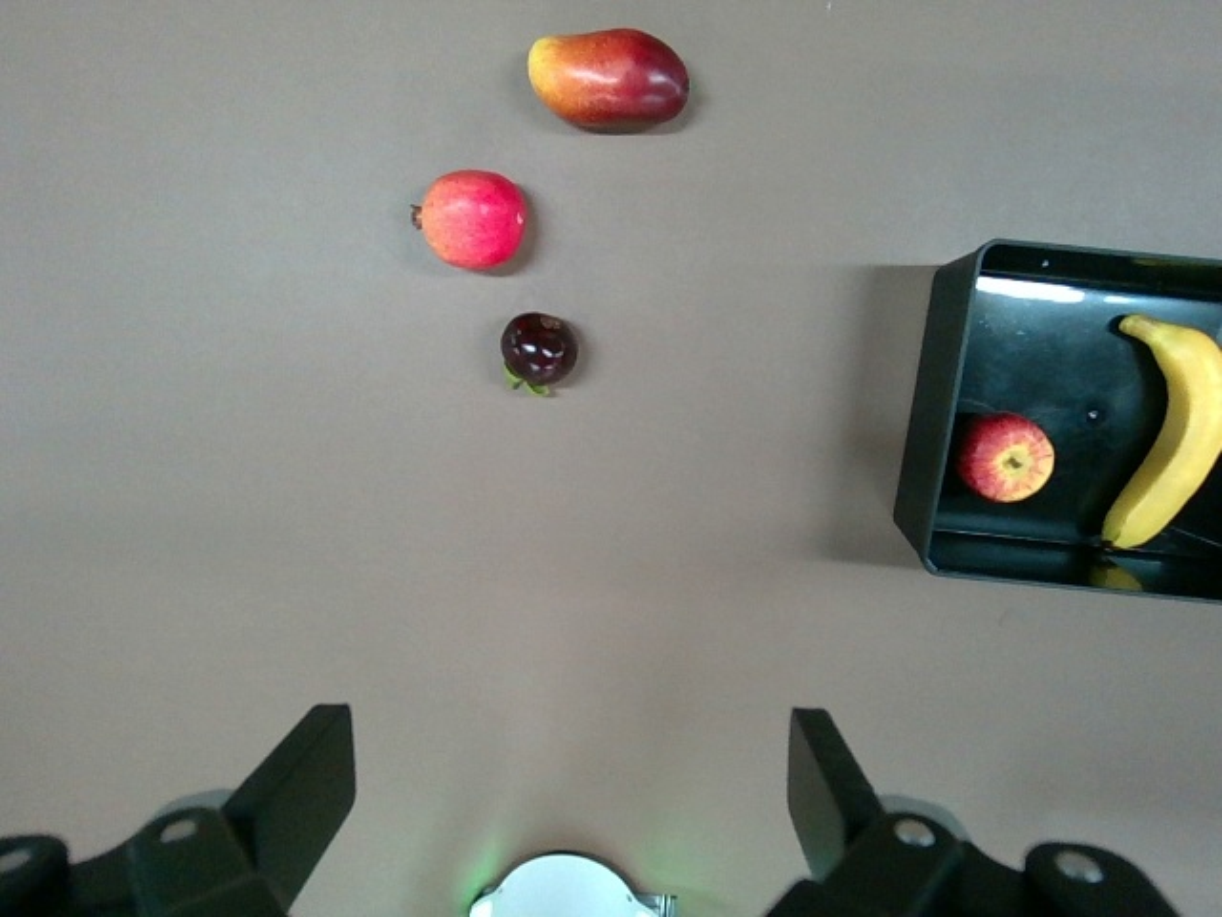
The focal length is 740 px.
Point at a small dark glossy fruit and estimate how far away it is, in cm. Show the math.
Position in the image: (537, 342)
Edges: (501, 345), (576, 362)
Size in pixels = √((576 − 501)² + (362 − 345)²) = 77 px
Physical size ≈ 6.0 cm
Depth = focal length × physical size / size in pixels = 740 × 6.0 / 77 = 57.7 cm
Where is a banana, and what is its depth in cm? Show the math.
Position in the image: (1177, 467)
Edges: (1158, 533), (1175, 326)
Size in pixels = √((1175 − 1158)² + (533 − 326)²) = 208 px
Physical size ≈ 16.5 cm
Depth = focal length × physical size / size in pixels = 740 × 16.5 / 208 = 58.7 cm
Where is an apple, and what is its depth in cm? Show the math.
Position in the image: (1003, 459)
Edges: (1004, 413), (1004, 501)
Size in pixels = 501 − 413 = 88 px
Physical size ≈ 6.8 cm
Depth = focal length × physical size / size in pixels = 740 × 6.8 / 88 = 57.2 cm
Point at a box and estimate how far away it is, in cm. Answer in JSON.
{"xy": [1024, 339], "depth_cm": 60.7}
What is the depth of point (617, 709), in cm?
68.9
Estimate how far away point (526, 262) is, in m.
0.616
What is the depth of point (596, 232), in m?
0.608
